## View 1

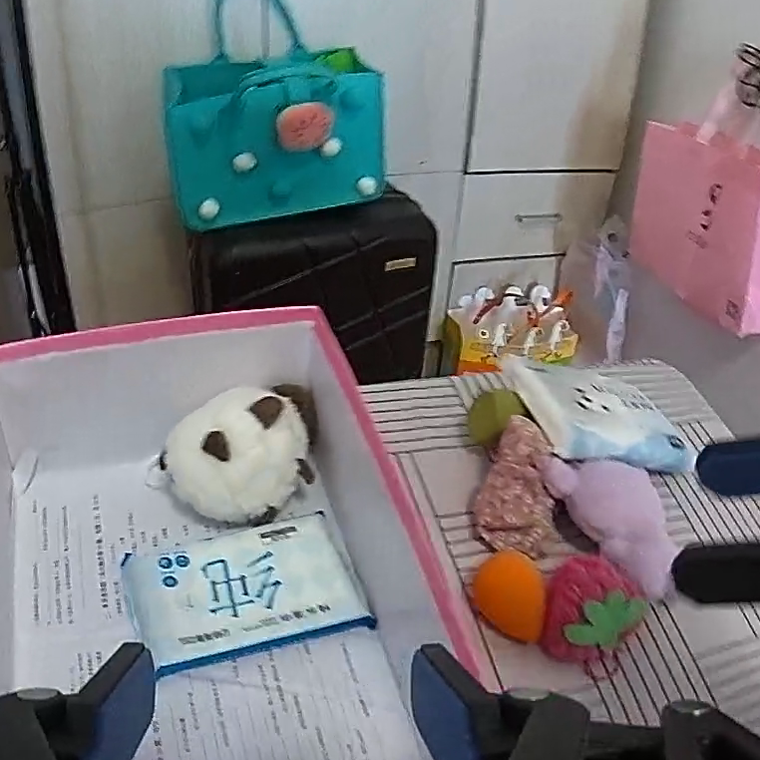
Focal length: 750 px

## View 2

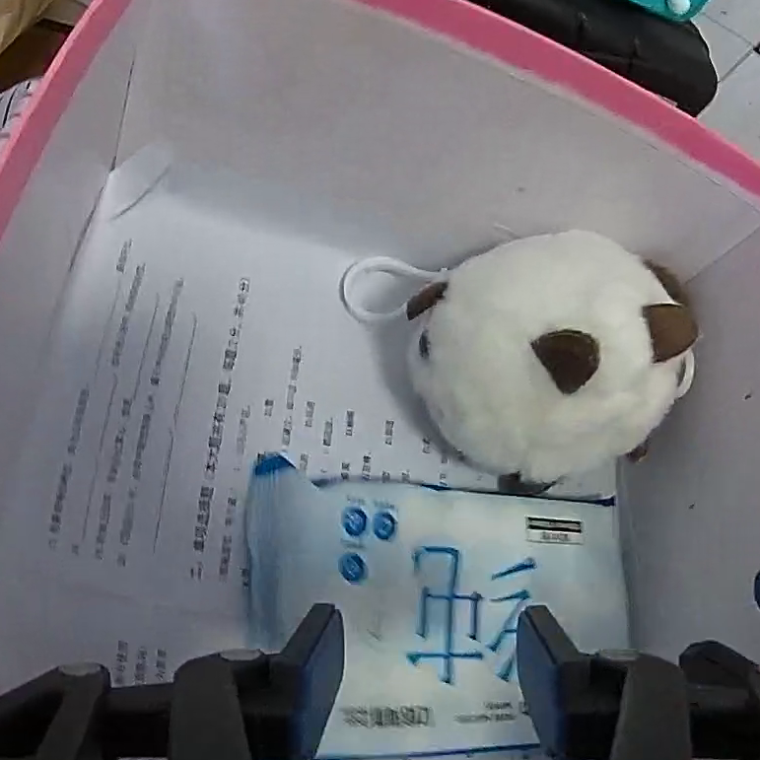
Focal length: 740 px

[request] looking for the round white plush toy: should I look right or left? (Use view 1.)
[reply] Left.
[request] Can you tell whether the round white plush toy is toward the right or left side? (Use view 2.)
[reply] Right.
